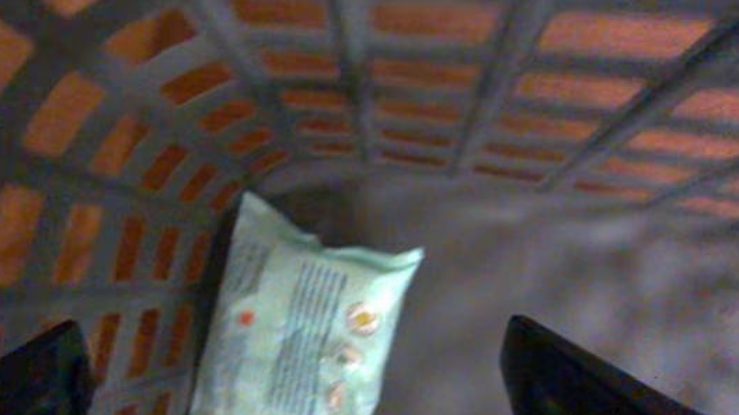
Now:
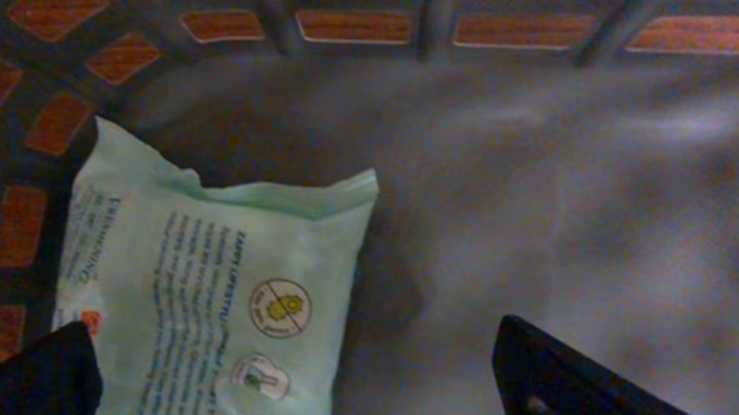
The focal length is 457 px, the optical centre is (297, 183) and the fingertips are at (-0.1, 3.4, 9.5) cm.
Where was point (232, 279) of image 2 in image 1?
[337, 300]
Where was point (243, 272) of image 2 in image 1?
[344, 297]
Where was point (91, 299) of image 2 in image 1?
[249, 305]
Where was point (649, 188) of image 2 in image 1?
[580, 267]
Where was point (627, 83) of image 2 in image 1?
[572, 204]
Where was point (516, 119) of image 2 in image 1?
[505, 218]
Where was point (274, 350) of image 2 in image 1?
[355, 343]
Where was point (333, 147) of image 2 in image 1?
[390, 225]
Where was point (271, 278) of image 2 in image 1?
[359, 302]
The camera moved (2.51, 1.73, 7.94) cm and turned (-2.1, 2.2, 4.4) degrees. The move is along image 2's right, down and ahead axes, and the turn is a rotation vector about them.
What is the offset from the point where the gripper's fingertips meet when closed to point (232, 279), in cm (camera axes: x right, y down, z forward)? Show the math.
In image 1: (337, 300)
Lens distortion: small
Corrected for the turn = (337, 300) rotated by (2.1, -2.2, -4.4) degrees = (327, 279)
Disparity in x = 327 - 232 = 95 px
Pixels from centre = 327 - 297 = 30 px
Depth = (focal length * move right - pixels from centre * move ahead) / disparity = (457 * 2.51 - 30 * 7.94) / 95 = (1147.07 - 238.2) / 95 = 908.87 / 95 = 9.6 cm
Right of the camera = (x - centre x) * depth / focal length = (232 - 297) * 9.6 / 457 = -1.4 cm
Down from the camera = (y - centre y) * depth / focal length = (279 - 183) * 9.6 / 457 = 2.0 cm
Offset = (right, down, depth) - fingertips = (-1.4, 2.0, 9.6) - (-0.1, 3.4, 9.5) = (-1.3, -1.4, 0.1) cm
Between the fingers? maybe
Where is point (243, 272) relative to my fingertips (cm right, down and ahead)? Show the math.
In image 1: (344, 297)
Lens distortion: small
Corrected for the turn = (344, 297) rotated by (2.1, -2.2, -4.4) degrees = (334, 276)
Disparity in x = 334 - 243 = 91 px
Pixels from centre = 334 - 297 = 37 px
Depth = (focal length * move right - pixels from centre * move ahead) / disparity = (457 * 2.51 - 37 * 7.94) / 91 = (1147.07 - 293.78) / 91 = 853.29 / 91 = 9.4 cm
Right of the camera = (x - centre x) * depth / focal length = (243 - 297) * 9.4 / 457 = -1.1 cm
Down from the camera = (y - centre y) * depth / focal length = (272 - 183) * 9.4 / 457 = 1.8 cm
Offset = (right, down, depth) - fingertips = (-1.1, 1.8, 9.4) - (-0.1, 3.4, 9.5) = (-1.0, -1.6, -0.1) cm
Between the fingers? maybe
